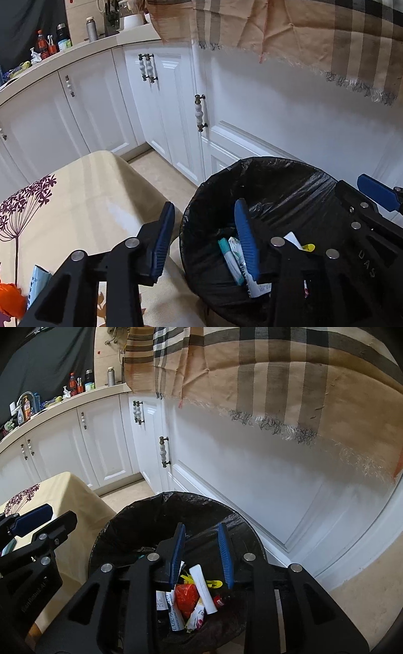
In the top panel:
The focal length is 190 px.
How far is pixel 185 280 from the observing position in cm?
14.6

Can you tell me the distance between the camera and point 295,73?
272mm

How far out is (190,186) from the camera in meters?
0.946

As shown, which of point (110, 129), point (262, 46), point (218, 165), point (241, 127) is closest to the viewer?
point (262, 46)

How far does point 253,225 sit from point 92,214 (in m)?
0.160

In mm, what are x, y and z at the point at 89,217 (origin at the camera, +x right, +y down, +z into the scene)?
(-115, 56, 166)

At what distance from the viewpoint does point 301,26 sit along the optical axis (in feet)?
0.572

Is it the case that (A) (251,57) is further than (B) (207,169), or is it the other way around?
(B) (207,169)

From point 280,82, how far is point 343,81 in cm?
14.2

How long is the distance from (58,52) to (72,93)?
678 millimetres

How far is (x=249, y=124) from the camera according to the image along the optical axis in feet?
1.404

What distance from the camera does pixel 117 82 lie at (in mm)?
857

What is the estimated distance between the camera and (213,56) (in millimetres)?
394

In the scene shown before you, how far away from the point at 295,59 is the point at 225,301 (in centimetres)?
32.4

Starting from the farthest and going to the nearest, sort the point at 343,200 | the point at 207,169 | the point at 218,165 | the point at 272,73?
the point at 207,169 > the point at 218,165 > the point at 272,73 > the point at 343,200

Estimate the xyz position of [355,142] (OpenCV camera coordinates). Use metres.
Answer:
(0.260, -0.034, 0.240)

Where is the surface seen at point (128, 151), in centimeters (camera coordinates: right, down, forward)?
(-46.6, -7.4, 114.4)

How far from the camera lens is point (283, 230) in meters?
0.298

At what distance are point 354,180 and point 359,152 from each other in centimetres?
6.0

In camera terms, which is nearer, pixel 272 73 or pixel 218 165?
pixel 272 73

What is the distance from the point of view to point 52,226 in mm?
156

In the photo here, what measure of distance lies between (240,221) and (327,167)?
30.4cm

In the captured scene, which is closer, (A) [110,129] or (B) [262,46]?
(B) [262,46]
